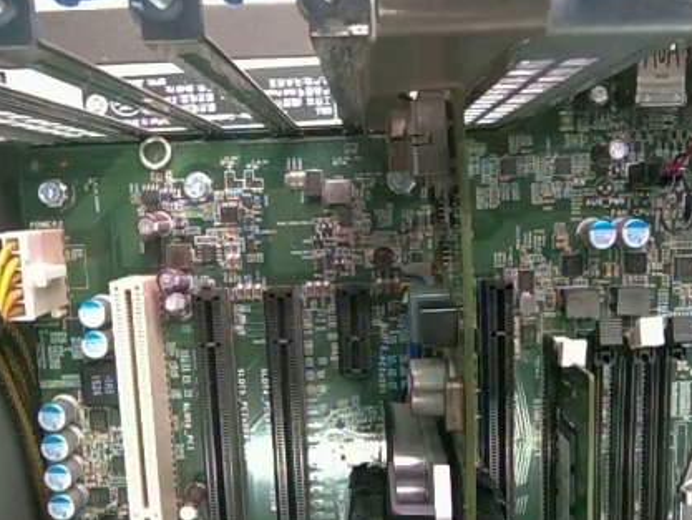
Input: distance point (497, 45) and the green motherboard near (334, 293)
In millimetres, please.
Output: It's about 116 millimetres.
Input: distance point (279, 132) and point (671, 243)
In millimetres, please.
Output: It's about 118 millimetres.
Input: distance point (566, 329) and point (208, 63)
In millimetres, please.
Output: It's about 133 millimetres.
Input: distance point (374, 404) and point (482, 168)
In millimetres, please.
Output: It's about 76 millimetres.
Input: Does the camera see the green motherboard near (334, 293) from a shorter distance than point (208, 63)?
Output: no
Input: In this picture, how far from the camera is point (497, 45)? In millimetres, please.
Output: Roughly 83 millimetres.
